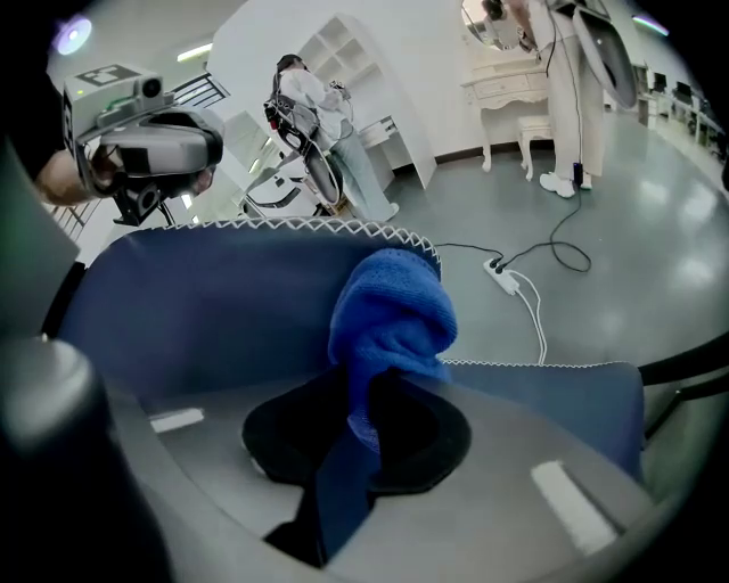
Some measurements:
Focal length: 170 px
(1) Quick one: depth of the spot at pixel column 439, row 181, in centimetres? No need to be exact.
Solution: The spot at pixel column 439, row 181 appears at a camera distance of 152 cm.
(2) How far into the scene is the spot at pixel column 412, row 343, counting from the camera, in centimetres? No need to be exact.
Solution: The distance between the lens and the spot at pixel column 412, row 343 is 10 cm.
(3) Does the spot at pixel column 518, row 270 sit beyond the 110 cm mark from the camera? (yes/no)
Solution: no
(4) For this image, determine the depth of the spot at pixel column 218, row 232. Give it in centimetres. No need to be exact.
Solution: The camera is separated from the spot at pixel column 218, row 232 by 8 cm.
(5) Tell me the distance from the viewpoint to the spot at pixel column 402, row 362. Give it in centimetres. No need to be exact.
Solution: The estimated depth of the spot at pixel column 402, row 362 from the camera is 9 cm.
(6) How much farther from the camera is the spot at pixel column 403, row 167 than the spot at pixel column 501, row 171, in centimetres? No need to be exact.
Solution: Depth-wise, the spot at pixel column 403, row 167 exceeds the spot at pixel column 501, row 171 by 98 cm.
